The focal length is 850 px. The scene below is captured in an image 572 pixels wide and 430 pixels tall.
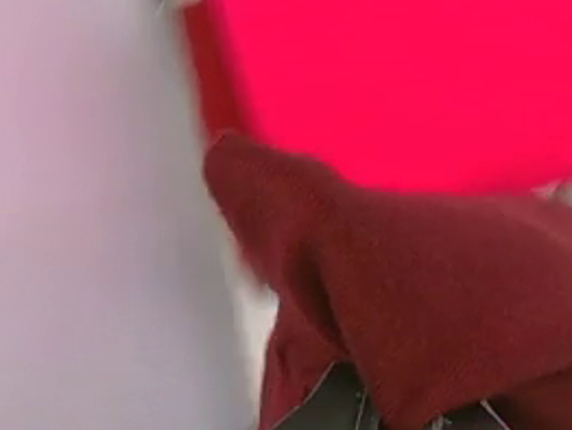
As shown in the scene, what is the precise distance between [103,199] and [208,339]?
0.119 metres

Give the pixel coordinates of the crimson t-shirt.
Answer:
(487,300)

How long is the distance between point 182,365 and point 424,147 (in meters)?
0.201

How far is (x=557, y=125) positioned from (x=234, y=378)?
0.894 feet

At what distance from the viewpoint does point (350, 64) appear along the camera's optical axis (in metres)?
0.545

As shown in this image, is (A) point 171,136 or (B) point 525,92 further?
(A) point 171,136

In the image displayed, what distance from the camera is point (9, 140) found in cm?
47.7

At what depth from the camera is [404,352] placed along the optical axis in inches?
4.41

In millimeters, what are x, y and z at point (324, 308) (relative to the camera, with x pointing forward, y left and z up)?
(125, -6, -14)

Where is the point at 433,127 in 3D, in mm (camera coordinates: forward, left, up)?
(511, -89, 53)

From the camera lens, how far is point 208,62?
602 mm

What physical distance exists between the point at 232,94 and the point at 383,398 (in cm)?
48.9

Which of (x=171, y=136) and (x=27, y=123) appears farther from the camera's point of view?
(x=171, y=136)

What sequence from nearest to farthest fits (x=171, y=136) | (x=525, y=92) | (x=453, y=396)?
(x=453, y=396), (x=525, y=92), (x=171, y=136)

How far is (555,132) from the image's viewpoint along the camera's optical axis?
478 mm

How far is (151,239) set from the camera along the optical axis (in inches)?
22.41

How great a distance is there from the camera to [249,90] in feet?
1.871

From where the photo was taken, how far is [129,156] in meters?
0.583
